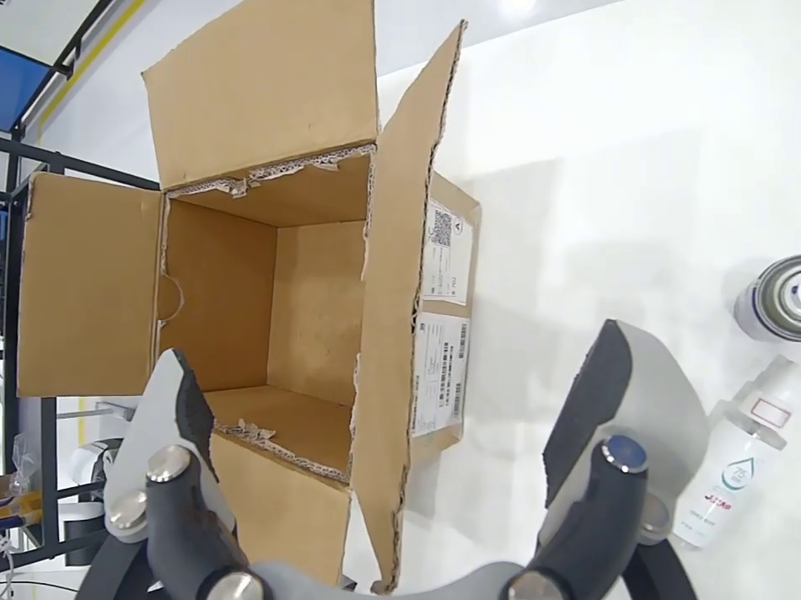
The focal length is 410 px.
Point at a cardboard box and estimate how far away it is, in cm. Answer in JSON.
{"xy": [284, 260], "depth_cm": 54.5}
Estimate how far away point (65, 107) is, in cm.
295.1
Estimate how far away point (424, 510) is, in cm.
42.6
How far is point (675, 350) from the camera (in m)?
0.296
